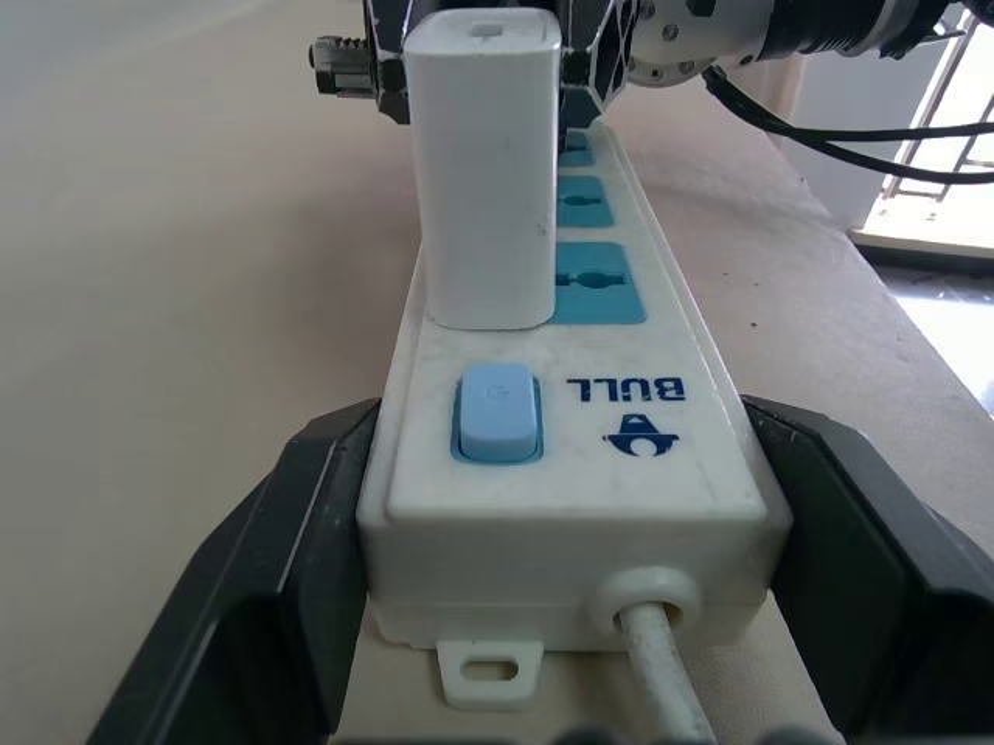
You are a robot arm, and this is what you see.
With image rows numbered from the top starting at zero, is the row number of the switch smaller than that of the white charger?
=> No.
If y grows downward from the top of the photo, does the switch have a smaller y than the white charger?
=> No.
